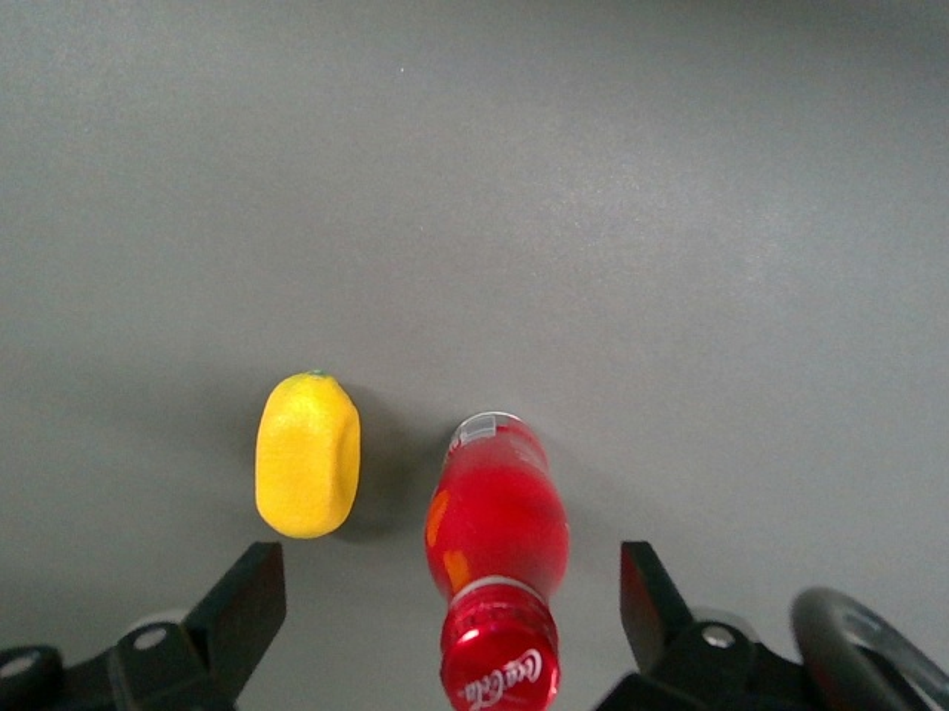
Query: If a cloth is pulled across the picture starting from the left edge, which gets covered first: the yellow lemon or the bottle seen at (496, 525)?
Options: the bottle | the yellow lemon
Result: the yellow lemon
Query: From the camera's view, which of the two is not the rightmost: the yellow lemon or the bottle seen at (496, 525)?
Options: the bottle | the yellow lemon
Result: the yellow lemon
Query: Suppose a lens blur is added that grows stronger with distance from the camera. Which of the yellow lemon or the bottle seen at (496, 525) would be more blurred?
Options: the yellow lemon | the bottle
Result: the yellow lemon
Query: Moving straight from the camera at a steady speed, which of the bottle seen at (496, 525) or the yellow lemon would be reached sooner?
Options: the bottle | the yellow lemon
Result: the bottle
